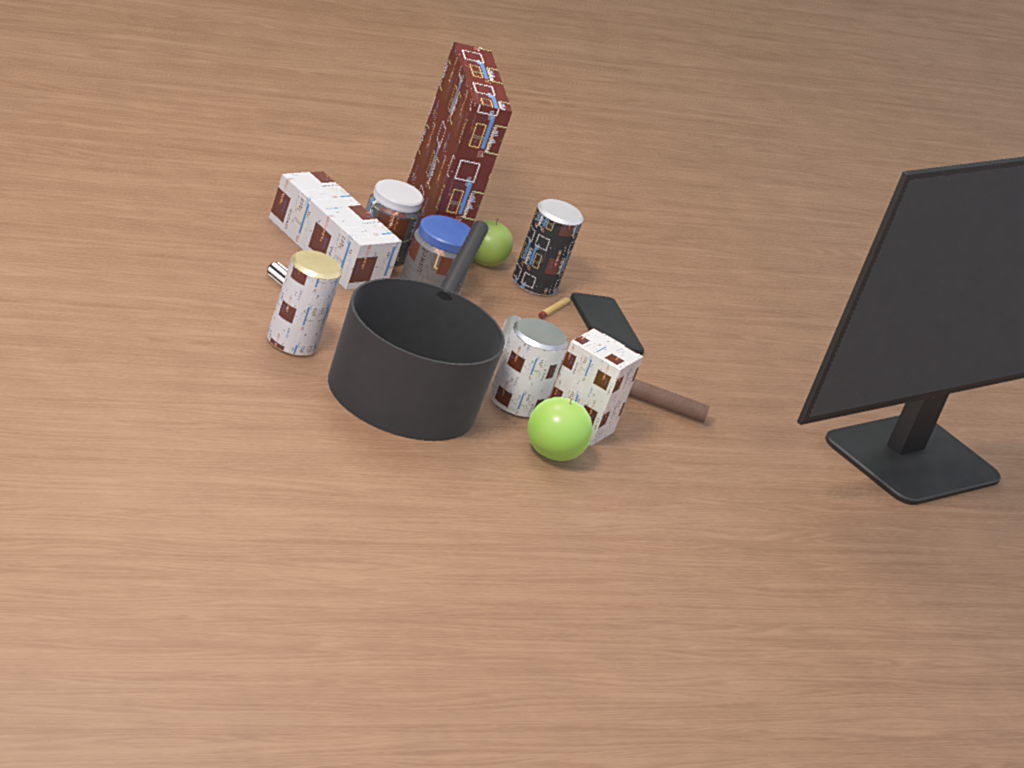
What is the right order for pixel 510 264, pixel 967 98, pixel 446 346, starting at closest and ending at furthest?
pixel 446 346 → pixel 510 264 → pixel 967 98

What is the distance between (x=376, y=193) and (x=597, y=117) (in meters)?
0.789

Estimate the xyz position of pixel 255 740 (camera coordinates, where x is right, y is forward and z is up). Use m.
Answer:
(-0.262, 2.985, -0.364)

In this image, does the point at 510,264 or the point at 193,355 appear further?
the point at 510,264

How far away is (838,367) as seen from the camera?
369.2cm

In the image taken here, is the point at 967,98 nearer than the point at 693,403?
No

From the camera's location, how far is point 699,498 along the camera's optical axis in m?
3.700

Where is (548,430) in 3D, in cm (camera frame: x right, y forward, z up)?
(4.5, 362.4, -5.8)

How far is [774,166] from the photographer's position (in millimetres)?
4700

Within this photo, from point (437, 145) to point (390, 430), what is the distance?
571 millimetres

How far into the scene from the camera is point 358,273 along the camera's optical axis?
3.878m

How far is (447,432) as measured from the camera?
3.618 m

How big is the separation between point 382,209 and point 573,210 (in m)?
0.273

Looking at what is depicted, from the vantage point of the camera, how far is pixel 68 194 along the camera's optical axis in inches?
152.24

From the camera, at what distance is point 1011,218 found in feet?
12.359

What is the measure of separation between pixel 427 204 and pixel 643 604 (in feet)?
2.641

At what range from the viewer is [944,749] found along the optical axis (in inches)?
132.99
